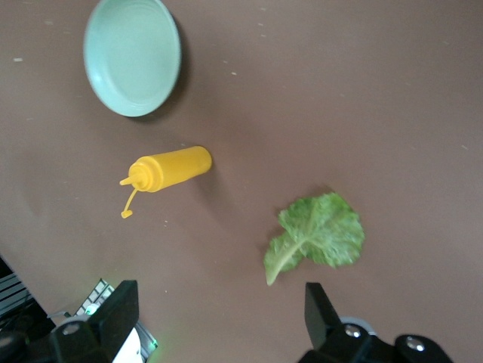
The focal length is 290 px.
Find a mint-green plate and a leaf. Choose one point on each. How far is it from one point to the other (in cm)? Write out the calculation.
Mint-green plate: at (131, 39), depth ≈ 49.6 cm
Leaf: at (324, 232), depth ≈ 42.2 cm
Difference across the image ≈ 44.3 cm
Depth difference = 49.6 − 42.2 = 7.4 cm
Straight-line distance = √(difference across the image² + depth difference²) = √(44.3² + 7.4²) = 44.9 cm
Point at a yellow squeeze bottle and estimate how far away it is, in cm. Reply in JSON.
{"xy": [153, 173], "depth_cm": 35.7}
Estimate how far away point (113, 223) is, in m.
0.610
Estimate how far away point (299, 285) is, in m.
0.477
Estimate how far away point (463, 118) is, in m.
0.348
